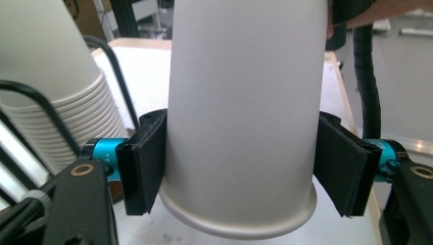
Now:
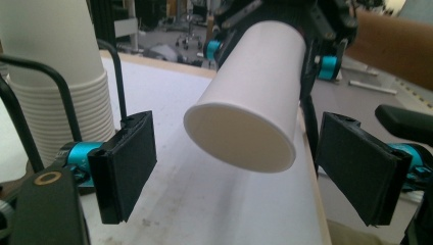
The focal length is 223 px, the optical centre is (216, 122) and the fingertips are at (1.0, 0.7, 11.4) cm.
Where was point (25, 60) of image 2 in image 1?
[3, 82]
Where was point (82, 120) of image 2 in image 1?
[84, 133]
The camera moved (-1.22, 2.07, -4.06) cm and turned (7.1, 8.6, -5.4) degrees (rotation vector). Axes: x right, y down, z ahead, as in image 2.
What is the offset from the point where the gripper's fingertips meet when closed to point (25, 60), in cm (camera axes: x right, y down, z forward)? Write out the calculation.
Match in image 1: (3, 82)
Lens distortion: small
With the camera's turn undone = (3, 82) rotated by (-7.1, -8.6, 5.4) degrees = (-62, 81)
Parallax in x = -62 - 25 = -87 px
Pixels from centre = -62 - 216 = -278 px
Depth = (focal length * move right - pixels from centre * move ahead) / parallax = (223 * (-1.22) - (-278) * (-4.06)) / (-87) = (-272.06 - 1128.68) / (-87) = -1400.74 / (-87) = 16.1 cm
Right of the camera ~ -14.0 cm
Down from the camera ~ -4.5 cm
From the fingertips = (right, down, depth) - fingertips = (-14.0, -4.5, 16.1) - (1.0, 0.7, 11.4) = (-15.0, -5.2, 4.7) cm
Between the fingers? no
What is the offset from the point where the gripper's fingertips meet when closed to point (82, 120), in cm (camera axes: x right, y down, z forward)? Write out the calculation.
Match in image 1: (84, 133)
Lens distortion: small
With the camera's turn undone = (84, 133) rotated by (-7.1, -8.6, 5.4) degrees = (30, 148)
Parallax in x = 30 - 82 = -52 px
Pixels from centre = 30 - 216 = -186 px
Depth = (focal length * move right - pixels from centre * move ahead) / parallax = (223 * (-1.22) - (-186) * (-4.06)) / (-52) = (-272.06 - 755.16) / (-52) = -1027.22 / (-52) = 19.8 cm
Right of the camera ~ -12.1 cm
Down from the camera ~ -0.1 cm
From the fingertips = (right, down, depth) - fingertips = (-12.1, -0.1, 19.8) - (1.0, 0.7, 11.4) = (-13.1, -0.8, 8.4) cm
Between the fingers? no
